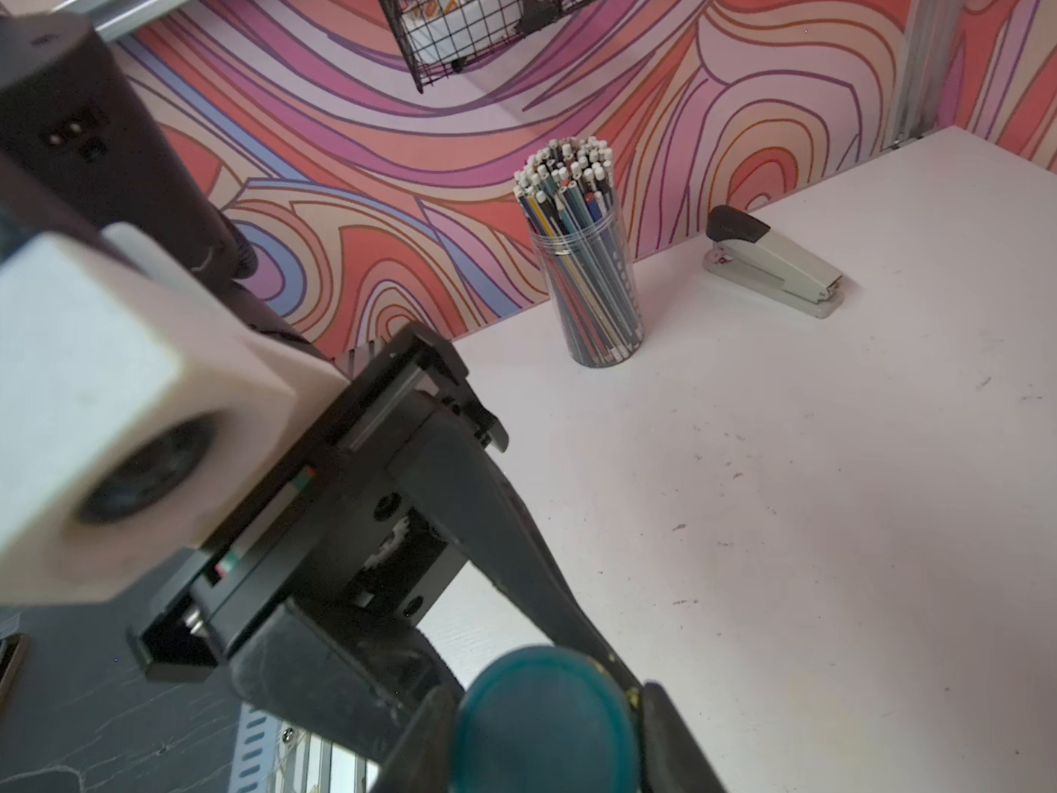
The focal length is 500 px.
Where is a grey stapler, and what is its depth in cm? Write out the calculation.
Position in the image: (755, 255)
Endpoints: (706, 233), (841, 291)
Apparent size = sqrt((841 - 706)**2 + (291 - 233)**2) = 147 px
Real size ~ 14.3 cm
Distance from the camera = focal length * real size / apparent size = 500 * 14.3 / 147 = 48.6 cm
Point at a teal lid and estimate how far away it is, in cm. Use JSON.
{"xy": [546, 747], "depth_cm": 8.5}
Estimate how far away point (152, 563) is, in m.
0.074
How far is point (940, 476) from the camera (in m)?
0.358
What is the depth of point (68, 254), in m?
0.052
